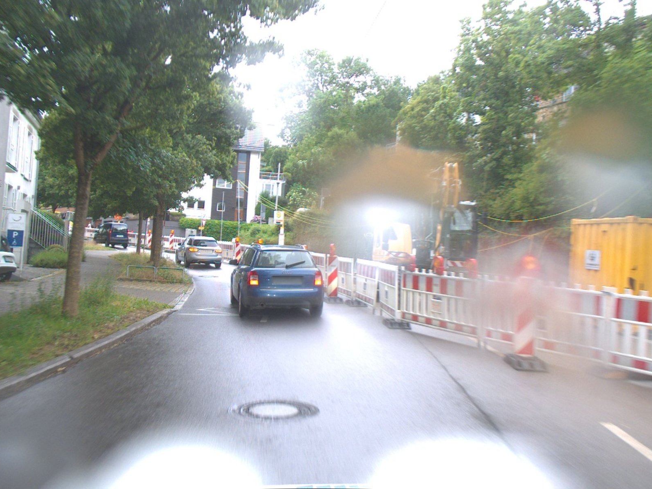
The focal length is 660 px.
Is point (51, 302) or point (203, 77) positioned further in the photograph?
point (203, 77)

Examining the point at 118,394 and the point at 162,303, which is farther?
the point at 162,303

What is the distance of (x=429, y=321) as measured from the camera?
38.5ft

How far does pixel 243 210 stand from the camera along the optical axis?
73.3 meters

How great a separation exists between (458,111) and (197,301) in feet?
52.2

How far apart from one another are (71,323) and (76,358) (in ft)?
6.87

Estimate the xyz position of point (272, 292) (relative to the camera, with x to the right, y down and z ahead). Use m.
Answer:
(-1.00, 0.85, 12.31)

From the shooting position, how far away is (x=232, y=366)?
813cm

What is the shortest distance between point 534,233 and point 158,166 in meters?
15.7

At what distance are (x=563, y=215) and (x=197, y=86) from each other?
48.3 feet

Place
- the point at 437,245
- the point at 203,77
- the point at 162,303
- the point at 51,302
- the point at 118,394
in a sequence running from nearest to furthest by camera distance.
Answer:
1. the point at 118,394
2. the point at 51,302
3. the point at 203,77
4. the point at 162,303
5. the point at 437,245

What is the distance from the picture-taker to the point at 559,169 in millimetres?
22706

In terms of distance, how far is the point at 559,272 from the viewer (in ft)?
71.8

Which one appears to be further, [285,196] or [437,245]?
[285,196]

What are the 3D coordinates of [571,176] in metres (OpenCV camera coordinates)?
(7.88, -2.09, 21.24)

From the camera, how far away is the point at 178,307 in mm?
14876

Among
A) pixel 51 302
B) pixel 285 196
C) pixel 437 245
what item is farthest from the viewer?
pixel 285 196

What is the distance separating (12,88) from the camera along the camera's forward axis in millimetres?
8013

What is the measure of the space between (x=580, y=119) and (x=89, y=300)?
16919 mm

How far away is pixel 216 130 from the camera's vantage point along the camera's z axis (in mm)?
23478

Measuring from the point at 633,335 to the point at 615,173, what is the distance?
6995 mm

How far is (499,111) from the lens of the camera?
27.2 m

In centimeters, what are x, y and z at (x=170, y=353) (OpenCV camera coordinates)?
(-214, 144, 902)
